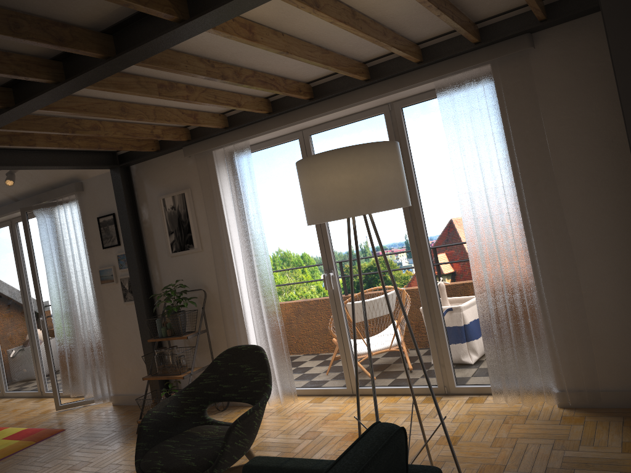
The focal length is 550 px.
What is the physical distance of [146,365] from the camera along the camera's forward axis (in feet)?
17.0

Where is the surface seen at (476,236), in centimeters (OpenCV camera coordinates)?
(108, 16, 367)

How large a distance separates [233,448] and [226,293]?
229 centimetres

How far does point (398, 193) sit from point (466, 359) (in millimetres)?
2275

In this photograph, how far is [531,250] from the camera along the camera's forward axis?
11.5 ft

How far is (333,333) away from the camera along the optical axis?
4579 millimetres

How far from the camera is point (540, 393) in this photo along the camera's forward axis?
353cm

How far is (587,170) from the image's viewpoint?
10.9 ft

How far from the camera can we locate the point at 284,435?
12.9 feet

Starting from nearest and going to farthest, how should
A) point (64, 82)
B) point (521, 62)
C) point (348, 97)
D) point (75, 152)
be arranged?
point (64, 82)
point (521, 62)
point (348, 97)
point (75, 152)

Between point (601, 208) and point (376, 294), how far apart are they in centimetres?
177

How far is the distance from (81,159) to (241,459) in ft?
9.68

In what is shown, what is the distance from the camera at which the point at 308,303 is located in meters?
4.69

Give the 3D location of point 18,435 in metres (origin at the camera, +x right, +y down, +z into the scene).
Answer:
(-2.84, 2.12, 5.21)

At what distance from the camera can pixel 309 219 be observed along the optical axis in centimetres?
230

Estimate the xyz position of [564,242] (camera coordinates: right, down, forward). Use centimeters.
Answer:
(153, 18, 336)

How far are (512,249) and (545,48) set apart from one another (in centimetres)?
128

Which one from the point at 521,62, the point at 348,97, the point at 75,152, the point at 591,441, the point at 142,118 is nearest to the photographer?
the point at 591,441

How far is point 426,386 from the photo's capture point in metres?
4.19

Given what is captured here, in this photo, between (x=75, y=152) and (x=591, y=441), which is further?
(x=75, y=152)

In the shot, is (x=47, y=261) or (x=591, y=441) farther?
(x=47, y=261)

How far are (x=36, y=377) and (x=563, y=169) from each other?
21.3ft

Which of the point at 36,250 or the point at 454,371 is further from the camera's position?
the point at 36,250
